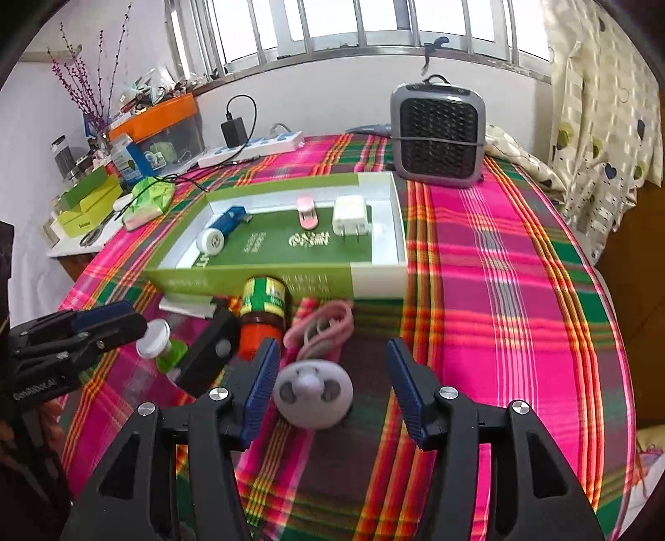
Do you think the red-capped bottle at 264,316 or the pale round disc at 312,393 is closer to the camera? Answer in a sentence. Of the red-capped bottle at 264,316 and the pale round disc at 312,393, nearest the camera position is the pale round disc.
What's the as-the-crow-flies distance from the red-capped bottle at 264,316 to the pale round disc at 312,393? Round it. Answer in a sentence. The distance separating the red-capped bottle at 264,316 and the pale round disc at 312,393 is roughly 6 cm.
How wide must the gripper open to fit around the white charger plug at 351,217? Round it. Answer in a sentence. Edge to edge, the white charger plug at 351,217 spans 3 cm.
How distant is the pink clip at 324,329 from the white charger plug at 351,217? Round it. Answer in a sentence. Measured in 3D, the distance from the white charger plug at 351,217 to the pink clip at 324,329 is 11 cm.
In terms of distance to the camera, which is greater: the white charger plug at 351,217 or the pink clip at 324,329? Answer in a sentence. Of the white charger plug at 351,217 and the pink clip at 324,329, the one farther from the camera is the white charger plug.
